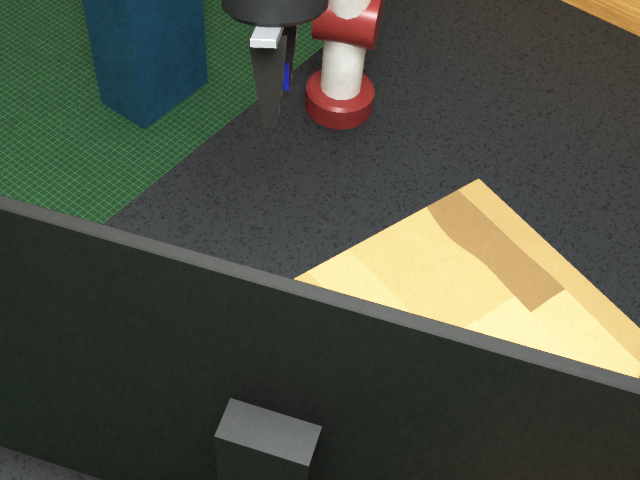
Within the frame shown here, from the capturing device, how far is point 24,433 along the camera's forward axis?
2.098ft

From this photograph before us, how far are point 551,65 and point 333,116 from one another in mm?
325

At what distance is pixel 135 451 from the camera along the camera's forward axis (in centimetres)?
59.9

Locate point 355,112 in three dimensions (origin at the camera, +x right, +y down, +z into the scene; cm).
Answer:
(4.2, -15.0, 100.7)

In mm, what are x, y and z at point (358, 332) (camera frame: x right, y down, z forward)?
(18, 43, 400)

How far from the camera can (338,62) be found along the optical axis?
3.172 ft

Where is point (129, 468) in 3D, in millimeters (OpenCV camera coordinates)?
(-140, 168, 629)

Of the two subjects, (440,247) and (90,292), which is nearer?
(90,292)

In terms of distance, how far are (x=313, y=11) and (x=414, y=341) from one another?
0.266 m

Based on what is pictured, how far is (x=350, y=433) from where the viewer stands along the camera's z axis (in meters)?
0.480

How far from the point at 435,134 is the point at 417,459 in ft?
2.015

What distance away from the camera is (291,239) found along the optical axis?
3.019 feet

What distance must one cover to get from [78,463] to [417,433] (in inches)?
12.42

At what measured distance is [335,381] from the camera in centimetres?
44.1

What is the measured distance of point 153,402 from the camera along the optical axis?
528 mm

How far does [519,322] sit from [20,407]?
49.5cm

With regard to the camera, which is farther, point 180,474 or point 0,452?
point 0,452

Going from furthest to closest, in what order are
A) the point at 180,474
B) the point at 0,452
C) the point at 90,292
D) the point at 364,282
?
the point at 364,282 > the point at 0,452 > the point at 180,474 > the point at 90,292

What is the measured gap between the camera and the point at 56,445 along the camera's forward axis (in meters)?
0.638

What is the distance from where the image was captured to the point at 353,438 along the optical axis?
48.4 cm

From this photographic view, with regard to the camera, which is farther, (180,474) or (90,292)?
(180,474)

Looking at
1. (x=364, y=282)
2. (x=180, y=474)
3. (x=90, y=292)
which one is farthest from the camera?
(x=364, y=282)

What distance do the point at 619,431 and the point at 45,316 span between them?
12.23 inches
